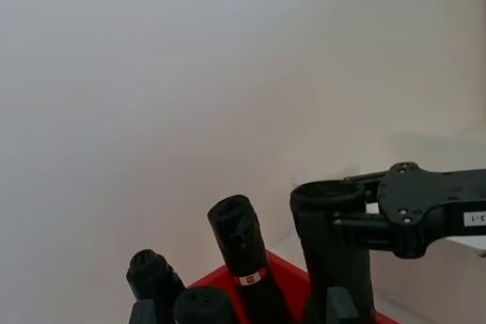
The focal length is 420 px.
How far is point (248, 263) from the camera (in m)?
0.406
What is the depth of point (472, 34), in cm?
76.8
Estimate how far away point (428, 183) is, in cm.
27.3
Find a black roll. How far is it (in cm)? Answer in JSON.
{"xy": [233, 218], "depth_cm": 39.2}
